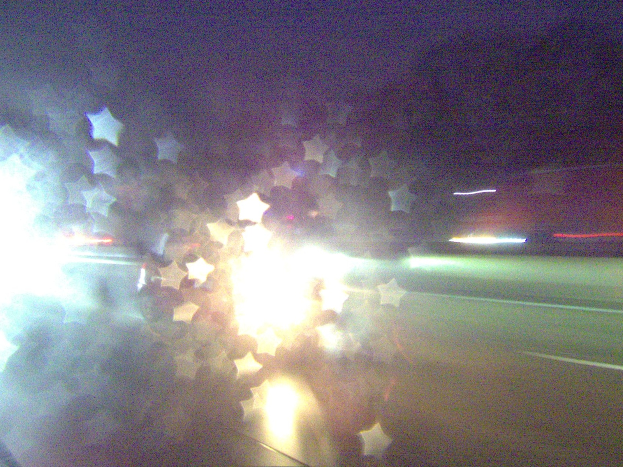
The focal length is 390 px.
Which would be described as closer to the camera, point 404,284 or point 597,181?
point 404,284

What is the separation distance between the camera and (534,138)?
48.1 meters

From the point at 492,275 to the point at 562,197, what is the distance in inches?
487

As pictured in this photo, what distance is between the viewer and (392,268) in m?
11.9

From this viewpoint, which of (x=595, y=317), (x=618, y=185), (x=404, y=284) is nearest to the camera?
(x=595, y=317)

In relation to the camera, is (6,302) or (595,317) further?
(6,302)

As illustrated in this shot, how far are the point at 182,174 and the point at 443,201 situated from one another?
52.9m

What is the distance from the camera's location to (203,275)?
655 cm

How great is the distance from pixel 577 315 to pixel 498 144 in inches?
1908

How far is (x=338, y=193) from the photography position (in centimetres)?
4755

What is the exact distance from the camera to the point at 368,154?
2283 inches

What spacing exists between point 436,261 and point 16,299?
36.2 feet

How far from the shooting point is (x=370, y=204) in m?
47.7

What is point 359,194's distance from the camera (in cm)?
4721

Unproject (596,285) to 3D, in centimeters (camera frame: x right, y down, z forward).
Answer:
(619, 111, 896)

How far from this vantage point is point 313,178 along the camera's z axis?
58272mm

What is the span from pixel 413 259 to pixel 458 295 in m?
1.57

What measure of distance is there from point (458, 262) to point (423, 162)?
1663 inches

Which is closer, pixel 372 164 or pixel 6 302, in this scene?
pixel 6 302

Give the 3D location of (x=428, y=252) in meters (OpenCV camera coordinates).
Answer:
(3.29, 0.53, 11.23)

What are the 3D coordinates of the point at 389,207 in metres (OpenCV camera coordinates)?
(8.87, -2.90, 45.46)

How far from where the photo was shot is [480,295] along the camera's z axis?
10.1 meters

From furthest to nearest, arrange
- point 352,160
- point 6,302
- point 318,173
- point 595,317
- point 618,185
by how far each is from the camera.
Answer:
point 318,173 → point 352,160 → point 618,185 → point 6,302 → point 595,317
